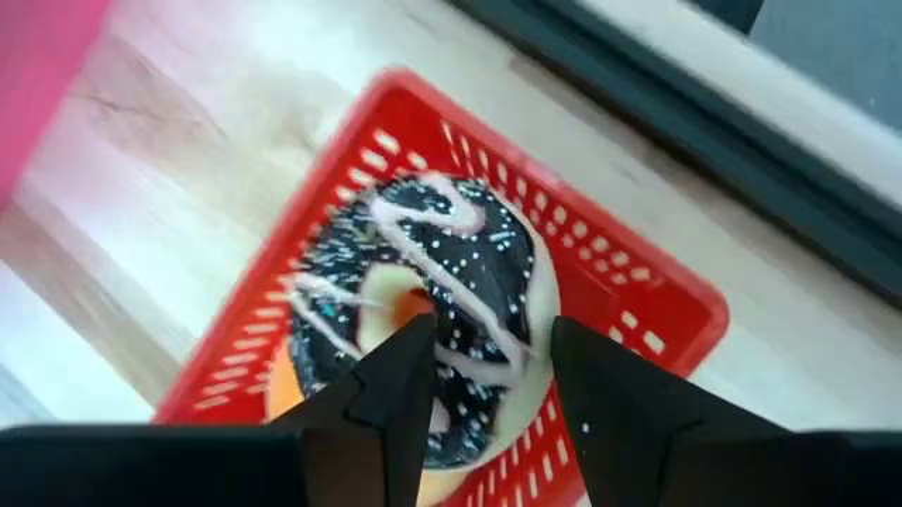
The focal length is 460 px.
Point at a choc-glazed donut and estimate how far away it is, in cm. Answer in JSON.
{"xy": [427, 234], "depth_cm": 11.2}
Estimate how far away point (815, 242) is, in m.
0.147
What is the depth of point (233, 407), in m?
0.169
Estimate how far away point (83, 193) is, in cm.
22.7
